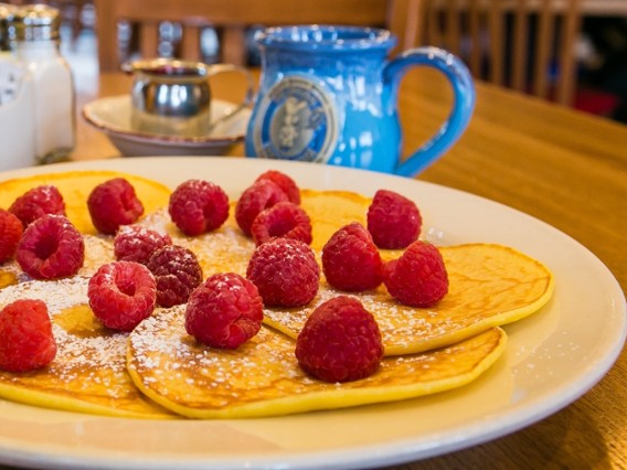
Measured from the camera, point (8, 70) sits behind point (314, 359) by 8 inches.
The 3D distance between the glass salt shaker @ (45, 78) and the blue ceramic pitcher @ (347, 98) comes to 6 inches.
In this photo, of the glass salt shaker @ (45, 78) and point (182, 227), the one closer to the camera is point (182, 227).
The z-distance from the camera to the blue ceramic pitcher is 25 inches.
